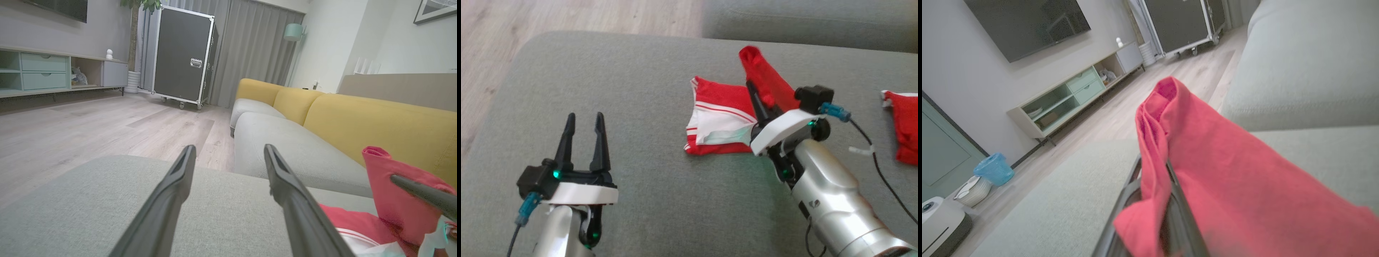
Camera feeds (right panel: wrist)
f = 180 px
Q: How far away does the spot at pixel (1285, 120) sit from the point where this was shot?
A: 0.37 m
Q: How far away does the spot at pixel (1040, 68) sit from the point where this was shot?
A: 1.98 m
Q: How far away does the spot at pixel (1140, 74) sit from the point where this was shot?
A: 2.84 m
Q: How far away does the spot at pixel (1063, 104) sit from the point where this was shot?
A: 2.03 m
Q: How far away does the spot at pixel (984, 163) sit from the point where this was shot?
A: 1.54 m
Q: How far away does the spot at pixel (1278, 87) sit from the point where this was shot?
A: 0.39 m
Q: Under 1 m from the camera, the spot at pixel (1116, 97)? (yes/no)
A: no
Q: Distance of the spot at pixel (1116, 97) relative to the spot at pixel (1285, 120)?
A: 2.22 m
